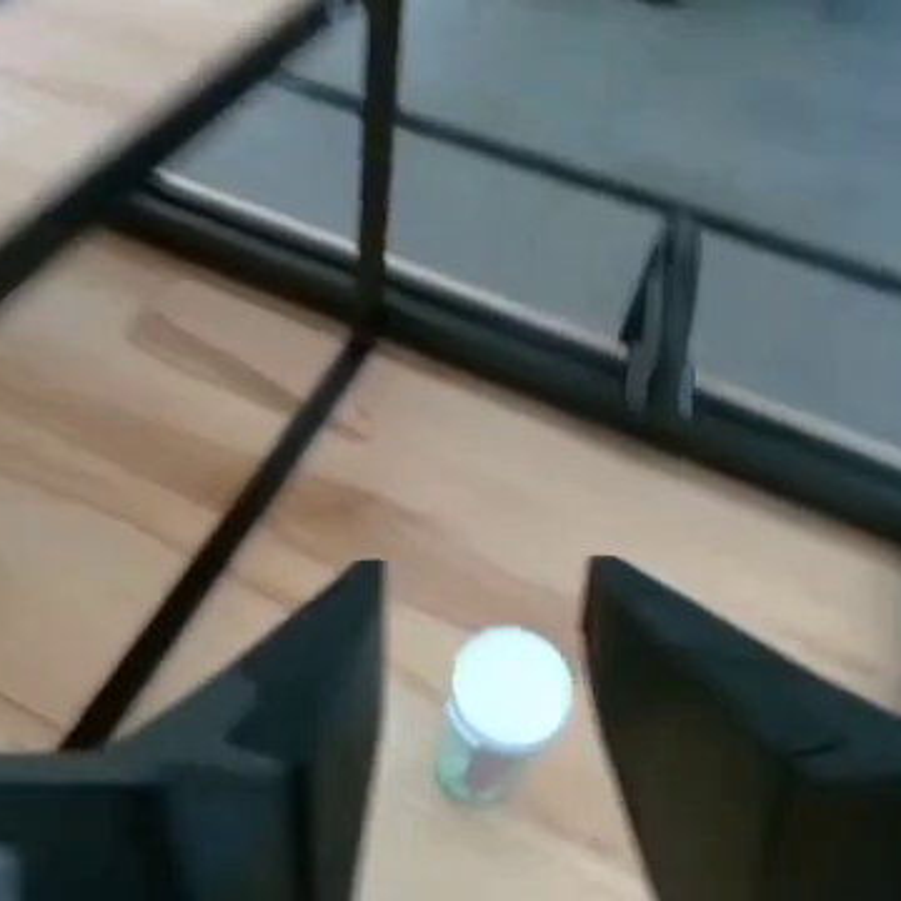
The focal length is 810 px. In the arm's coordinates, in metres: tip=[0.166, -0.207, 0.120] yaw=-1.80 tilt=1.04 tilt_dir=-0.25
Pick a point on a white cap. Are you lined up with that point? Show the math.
White cap: at (506, 714)
Spot straight below the gripper: (431, 840)
Offset right in the image ≈ 0.013 m
Offset up in the image ≈ 0.010 m
Image right, in the arm's axes = (cos(yaw), sin(yaw)) = (cos(-1.80), sin(-1.80)) = (-0.227, -0.974)
Image up, in the arm's axes = (-sin(yaw), cos(yaw)) = (0.974, -0.227)
Move = offset right × image right + offset up × image up = 0.013 × (-0.227, -0.974) + 0.010 × (0.974, -0.227) = (0.007, -0.015) m
New position = tip + move = (0.166, -0.207) + (0.007, -0.015) = (0.173, -0.222) m
Distance to move = √(0.007² + (-0.015)²) = 0.017 m
Lined up (within 0.02 m)? 0.017 < 0.02, so yes
